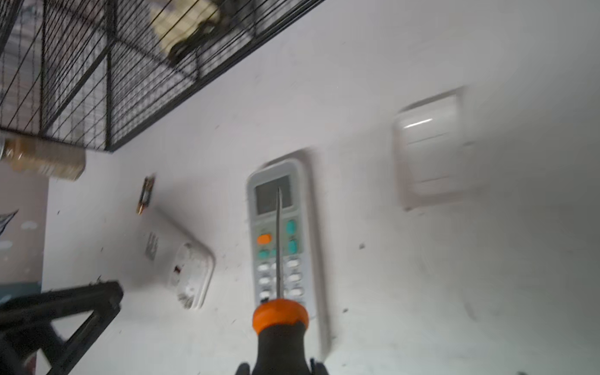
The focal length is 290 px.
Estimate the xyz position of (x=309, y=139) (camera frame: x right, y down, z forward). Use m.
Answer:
(0.007, -0.034, 0.225)

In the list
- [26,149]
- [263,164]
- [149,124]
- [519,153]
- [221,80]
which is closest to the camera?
[519,153]

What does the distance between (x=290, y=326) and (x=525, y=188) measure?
13.2 centimetres

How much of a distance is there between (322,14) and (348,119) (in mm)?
87

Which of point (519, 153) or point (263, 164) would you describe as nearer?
point (519, 153)

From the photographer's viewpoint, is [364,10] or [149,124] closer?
[364,10]

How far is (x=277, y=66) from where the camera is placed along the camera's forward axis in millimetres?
255

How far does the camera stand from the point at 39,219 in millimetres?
602

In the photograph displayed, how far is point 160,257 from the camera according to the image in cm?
28.4

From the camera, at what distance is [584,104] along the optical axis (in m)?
0.14

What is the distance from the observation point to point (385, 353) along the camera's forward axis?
16.9 centimetres

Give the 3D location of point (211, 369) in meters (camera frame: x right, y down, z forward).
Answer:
(-0.079, 0.152, 0.244)

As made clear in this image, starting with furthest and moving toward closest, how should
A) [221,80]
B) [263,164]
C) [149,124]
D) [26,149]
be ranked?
1. [26,149]
2. [149,124]
3. [221,80]
4. [263,164]

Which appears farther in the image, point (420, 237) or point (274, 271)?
point (274, 271)

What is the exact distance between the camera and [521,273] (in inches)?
5.62

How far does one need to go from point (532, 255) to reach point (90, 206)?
540mm

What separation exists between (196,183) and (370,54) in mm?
195

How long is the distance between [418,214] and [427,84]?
0.07 m

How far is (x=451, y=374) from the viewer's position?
150 millimetres

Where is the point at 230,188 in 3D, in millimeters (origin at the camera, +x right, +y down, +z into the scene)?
(-64, 2, 264)

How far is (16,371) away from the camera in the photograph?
5.97 inches

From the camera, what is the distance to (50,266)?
1.691 ft

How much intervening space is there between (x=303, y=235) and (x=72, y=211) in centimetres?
50.0
